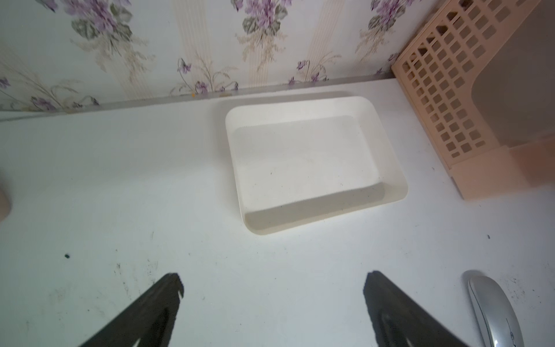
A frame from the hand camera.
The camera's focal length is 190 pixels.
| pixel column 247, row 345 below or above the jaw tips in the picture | below |
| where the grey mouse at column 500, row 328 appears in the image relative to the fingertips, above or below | below |
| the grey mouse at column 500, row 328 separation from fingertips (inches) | 17 |
